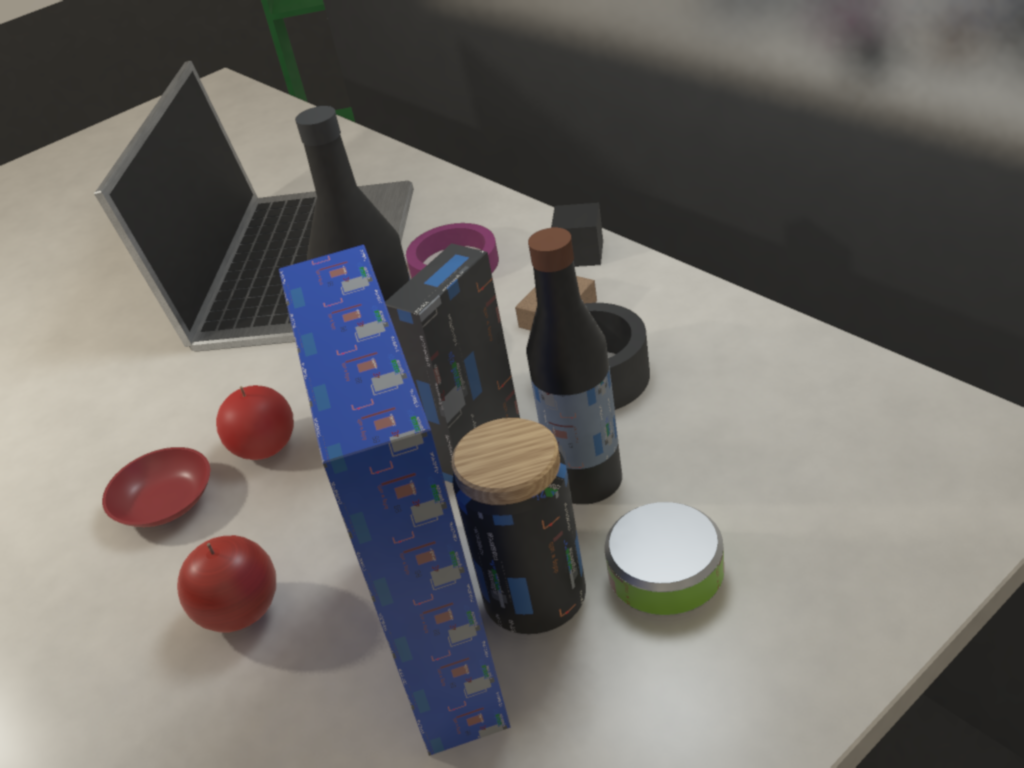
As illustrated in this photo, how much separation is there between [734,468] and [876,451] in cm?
11.3

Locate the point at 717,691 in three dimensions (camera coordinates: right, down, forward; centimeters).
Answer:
(13.6, 20.3, 71.1)

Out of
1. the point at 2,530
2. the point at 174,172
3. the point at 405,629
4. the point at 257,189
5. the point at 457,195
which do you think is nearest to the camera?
the point at 405,629

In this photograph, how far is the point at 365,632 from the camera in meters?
0.795

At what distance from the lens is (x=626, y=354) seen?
92.5 cm

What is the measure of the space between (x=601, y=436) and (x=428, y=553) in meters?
0.258

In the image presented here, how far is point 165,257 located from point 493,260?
1.100ft

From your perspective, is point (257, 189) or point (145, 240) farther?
point (257, 189)

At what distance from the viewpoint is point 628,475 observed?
2.885ft

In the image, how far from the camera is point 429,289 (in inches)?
31.83

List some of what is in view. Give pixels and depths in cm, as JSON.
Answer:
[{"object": "jar", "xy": [519, 524], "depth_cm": 69.3}, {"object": "bottle", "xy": [572, 372], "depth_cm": 77.6}]

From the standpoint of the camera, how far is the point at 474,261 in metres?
0.829

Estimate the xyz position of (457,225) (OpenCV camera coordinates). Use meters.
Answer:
(-0.060, -0.175, 1.186)

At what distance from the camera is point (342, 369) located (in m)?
0.598

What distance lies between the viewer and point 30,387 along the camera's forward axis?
111.2 cm

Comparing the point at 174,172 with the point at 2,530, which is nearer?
the point at 2,530

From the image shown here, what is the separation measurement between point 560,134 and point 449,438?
763mm

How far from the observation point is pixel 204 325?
3.701 feet
